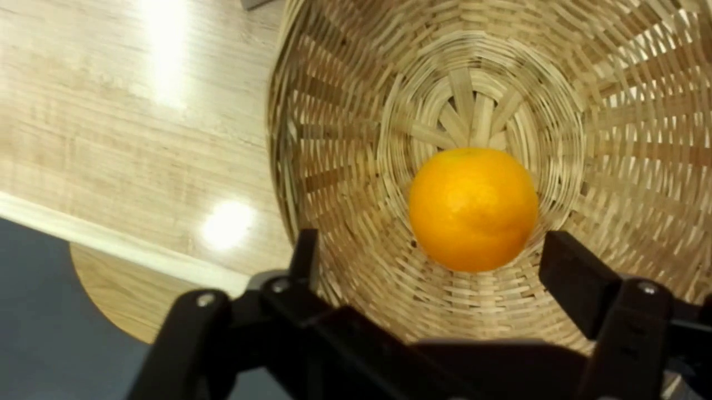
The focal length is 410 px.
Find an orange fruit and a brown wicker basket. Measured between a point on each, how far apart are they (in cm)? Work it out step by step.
Orange fruit: pixel (473, 211), depth ≈ 16.1 cm
Brown wicker basket: pixel (628, 189), depth ≈ 18.0 cm
Gap across the image ≈ 7.4 cm
Depth gap = 18.0 - 16.1 = 1.9 cm
Straight-line distance = √(gap across the image² + depth gap²) = √(7.4² + 1.9²) = 7.6 cm
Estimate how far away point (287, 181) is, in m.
0.177
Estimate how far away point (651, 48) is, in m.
0.155
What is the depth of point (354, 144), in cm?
20.7
